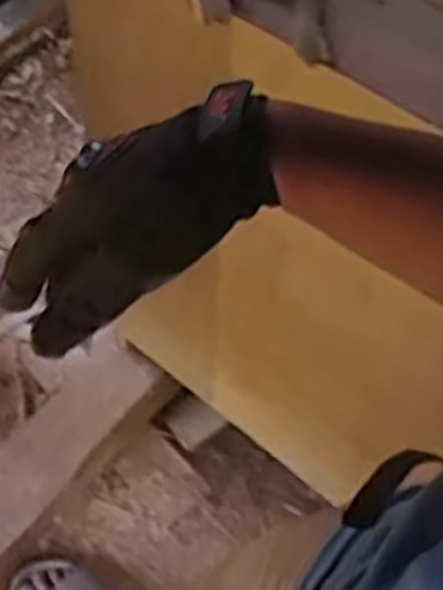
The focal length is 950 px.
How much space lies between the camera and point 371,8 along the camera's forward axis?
742 mm

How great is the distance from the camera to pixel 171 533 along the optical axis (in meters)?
1.481

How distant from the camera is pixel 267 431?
1.316 m

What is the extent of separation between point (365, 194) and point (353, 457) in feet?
2.378

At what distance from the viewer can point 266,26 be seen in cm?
73.0

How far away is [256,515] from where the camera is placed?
1470mm

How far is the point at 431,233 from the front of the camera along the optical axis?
0.462 meters

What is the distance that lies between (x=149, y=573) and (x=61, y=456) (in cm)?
21.0

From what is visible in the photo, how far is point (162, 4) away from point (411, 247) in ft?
1.261

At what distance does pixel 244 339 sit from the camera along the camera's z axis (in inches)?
46.84

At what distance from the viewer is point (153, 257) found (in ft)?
1.515

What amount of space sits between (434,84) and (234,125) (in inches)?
13.16

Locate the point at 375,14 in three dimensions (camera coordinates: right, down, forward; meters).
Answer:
(0.123, -0.223, 0.742)

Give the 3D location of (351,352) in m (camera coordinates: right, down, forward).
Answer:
(0.137, 0.058, 1.042)

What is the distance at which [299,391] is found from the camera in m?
1.153

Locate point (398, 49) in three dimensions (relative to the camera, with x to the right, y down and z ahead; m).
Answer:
(0.139, -0.192, 0.734)
